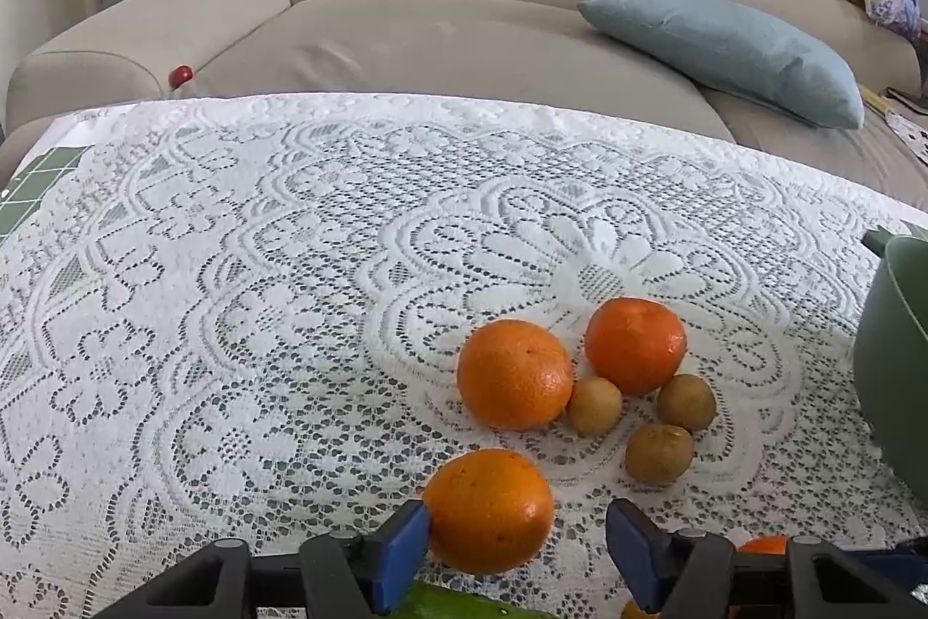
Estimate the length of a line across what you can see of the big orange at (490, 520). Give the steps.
Actual size ≈ 3.8 cm
Endpoints: (480, 450), (498, 572)
Size in the image = √((498 − 480)² + (572 − 450)²) = 123 px
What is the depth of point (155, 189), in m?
0.304
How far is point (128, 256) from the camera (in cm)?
25.4
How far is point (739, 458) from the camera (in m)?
0.234
